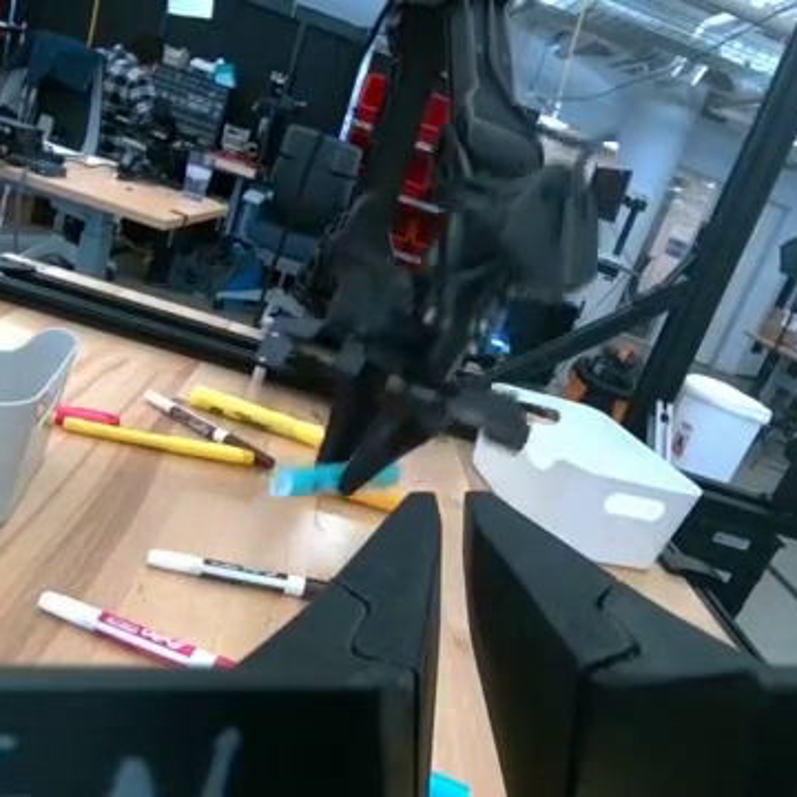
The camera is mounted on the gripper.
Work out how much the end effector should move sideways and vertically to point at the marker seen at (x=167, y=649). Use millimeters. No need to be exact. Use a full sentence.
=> In the wrist camera view, aligning the jaws with the marker seen at (x=167, y=649) takes a move of 118 millimetres left and 171 millimetres down.
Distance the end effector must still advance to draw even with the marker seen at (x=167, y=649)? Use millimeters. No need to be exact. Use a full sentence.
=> Projected onto the approach axis, the distance from the fingertips to the marker seen at (x=167, y=649) comes to 184 millimetres.
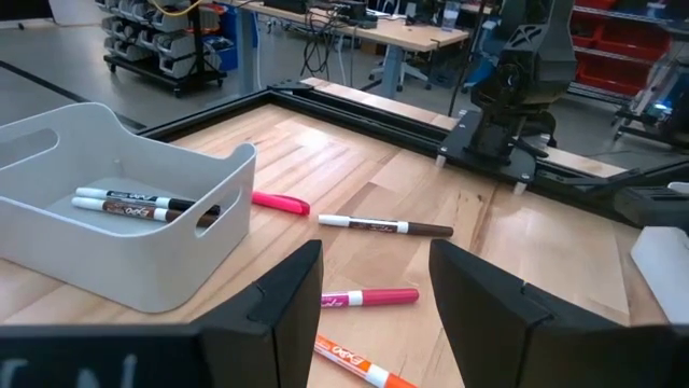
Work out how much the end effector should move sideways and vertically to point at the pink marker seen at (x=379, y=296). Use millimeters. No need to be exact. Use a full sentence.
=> In the wrist camera view, aligning the jaws with the pink marker seen at (x=379, y=296) takes a move of 15 millimetres right and 111 millimetres down.
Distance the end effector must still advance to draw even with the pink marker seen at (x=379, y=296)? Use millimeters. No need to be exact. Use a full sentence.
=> Projected onto the approach axis, the distance from the fingertips to the pink marker seen at (x=379, y=296) comes to 134 millimetres.
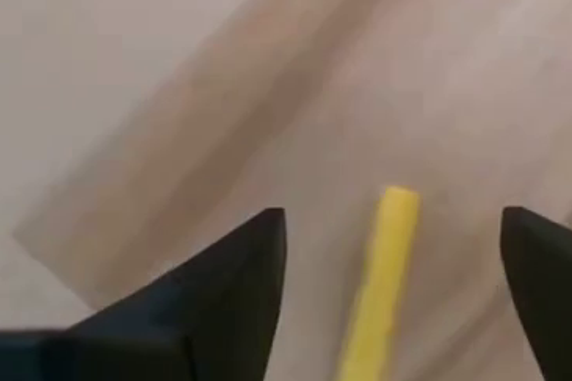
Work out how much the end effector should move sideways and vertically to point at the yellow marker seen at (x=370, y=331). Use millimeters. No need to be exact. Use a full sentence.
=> In the wrist camera view, aligning the jaws with the yellow marker seen at (x=370, y=331) takes a move of 6 millimetres left and 28 millimetres down.
